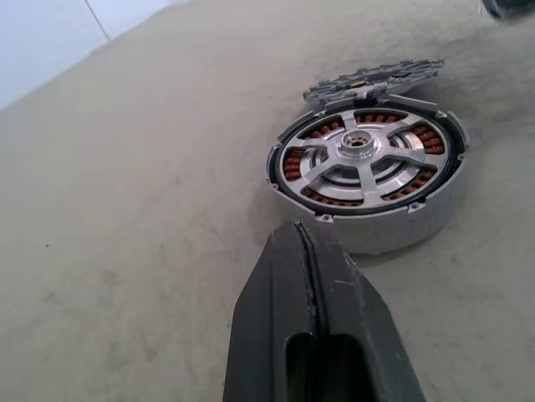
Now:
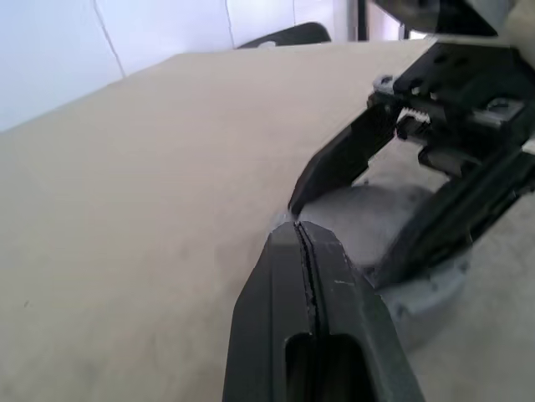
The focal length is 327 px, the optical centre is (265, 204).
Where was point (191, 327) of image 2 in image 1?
[193, 236]
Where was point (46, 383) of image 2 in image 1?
[77, 293]
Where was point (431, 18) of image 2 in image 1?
out of view
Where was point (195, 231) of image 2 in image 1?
[191, 162]
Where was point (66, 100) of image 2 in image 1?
[57, 73]
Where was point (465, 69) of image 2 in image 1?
out of view
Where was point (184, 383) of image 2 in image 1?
[191, 277]
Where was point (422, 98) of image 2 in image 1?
moved
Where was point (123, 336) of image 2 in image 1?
[136, 251]
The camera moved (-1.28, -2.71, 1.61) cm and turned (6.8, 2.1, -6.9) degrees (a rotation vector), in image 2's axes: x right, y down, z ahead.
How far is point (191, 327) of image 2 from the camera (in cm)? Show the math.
In image 1: (193, 236)
Lens distortion: small
Without the rotation = (193, 236) rotated by (-6.8, -2.1, 6.9) degrees = (173, 266)
Disparity in y = 266 - 327 = -61 px
Pixels from centre = 266 - 204 = 62 px
Depth = (focal length * move down - pixels from centre * move ahead) / disparity = (327 * (-2.71) - 62 * 1.61) / (-61) = (-886.17 - 99.82) / (-61) = -985.99 / (-61) = 16.2 cm
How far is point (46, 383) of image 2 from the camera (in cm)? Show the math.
In image 1: (77, 293)
Lens distortion: small
Without the rotation = (77, 293) rotated by (-6.8, -2.1, 6.9) degrees = (41, 313)
Disparity in y = 313 - 383 = -70 px
Pixels from centre = 313 - 204 = 109 px
Depth = (focal length * move down - pixels from centre * move ahead) / disparity = (327 * (-2.71) - 109 * 1.61) / (-70) = (-886.17 - 175.49) / (-70) = -1061.66 / (-70) = 15.2 cm
